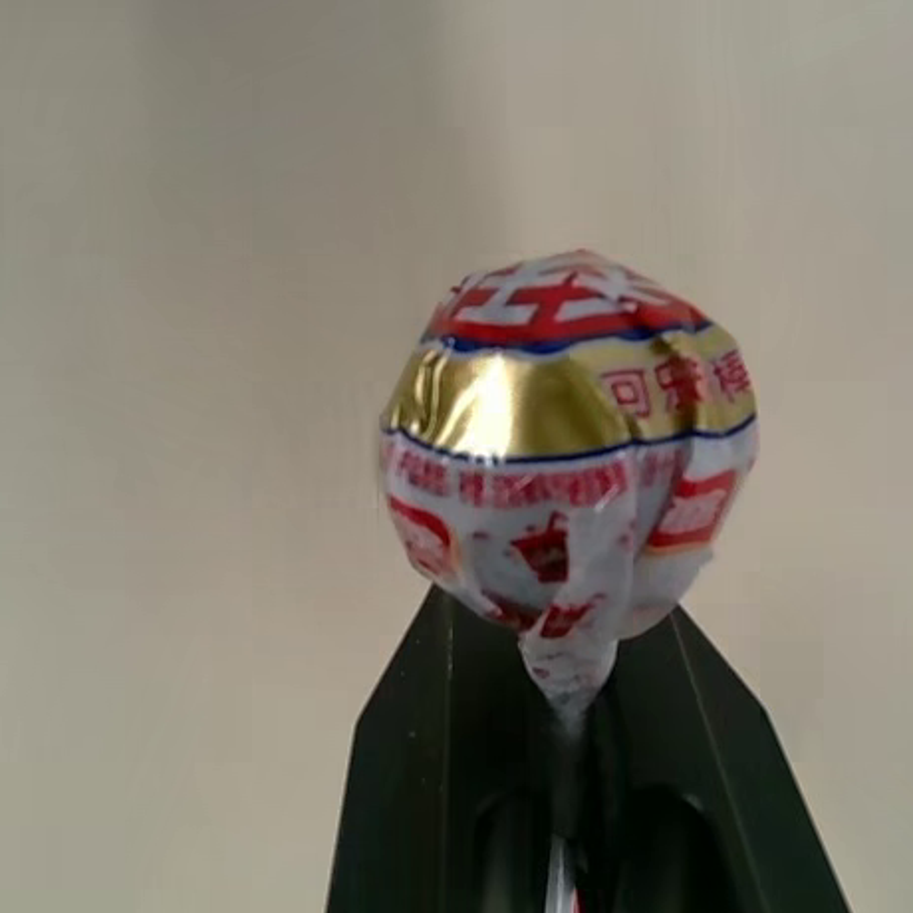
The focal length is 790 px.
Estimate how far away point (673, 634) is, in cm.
7.2
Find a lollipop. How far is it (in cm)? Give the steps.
Location: (570, 445)
Edges: (446, 591), (681, 301)
Size in the image = sqrt((681 - 446)^2 + (591 - 301)^2) = 373 px
Physical size ≈ 2.9 cm
Depth = focal length * physical size / size in the image = 790 * 2.9 / 373 = 6.1 cm
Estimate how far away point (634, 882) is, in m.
0.062
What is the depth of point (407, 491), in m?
0.062
